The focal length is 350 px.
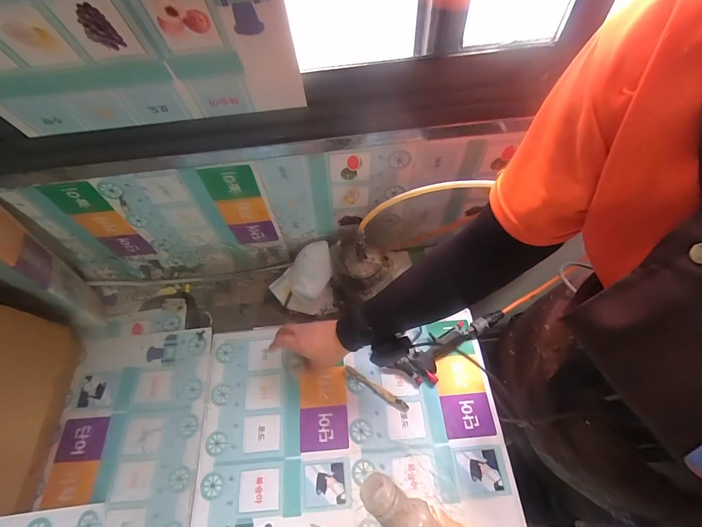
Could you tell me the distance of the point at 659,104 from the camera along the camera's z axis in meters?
0.212

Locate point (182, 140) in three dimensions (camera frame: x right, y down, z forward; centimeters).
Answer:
(-24.8, -18.1, 52.1)

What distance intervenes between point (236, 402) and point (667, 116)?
0.713 metres

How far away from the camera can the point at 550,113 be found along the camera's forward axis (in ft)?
0.922

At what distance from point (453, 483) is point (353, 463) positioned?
0.557ft

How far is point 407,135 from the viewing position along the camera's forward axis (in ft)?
1.829

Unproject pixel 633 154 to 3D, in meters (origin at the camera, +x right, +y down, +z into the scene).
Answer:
(0.187, -0.072, 0.235)

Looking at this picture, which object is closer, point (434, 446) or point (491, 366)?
point (434, 446)

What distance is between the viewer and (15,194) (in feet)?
1.910

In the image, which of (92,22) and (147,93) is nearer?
(92,22)

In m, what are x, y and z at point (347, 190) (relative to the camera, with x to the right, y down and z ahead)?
(-0.006, -0.132, 0.640)

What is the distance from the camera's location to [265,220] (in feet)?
2.282

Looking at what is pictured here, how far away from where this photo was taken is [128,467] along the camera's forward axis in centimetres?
63.9

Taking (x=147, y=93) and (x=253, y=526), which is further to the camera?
(x=253, y=526)

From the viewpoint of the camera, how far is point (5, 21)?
353mm

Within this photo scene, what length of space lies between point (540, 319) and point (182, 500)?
0.663 meters

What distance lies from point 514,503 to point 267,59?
74.9 cm

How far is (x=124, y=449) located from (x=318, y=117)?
0.684 metres

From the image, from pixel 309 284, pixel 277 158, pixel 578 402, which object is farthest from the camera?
pixel 309 284

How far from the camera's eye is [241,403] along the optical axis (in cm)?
67.5

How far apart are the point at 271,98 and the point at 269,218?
261mm

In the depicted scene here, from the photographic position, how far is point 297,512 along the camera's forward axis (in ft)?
1.920

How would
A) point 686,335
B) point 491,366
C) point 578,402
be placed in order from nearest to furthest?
point 686,335 → point 578,402 → point 491,366
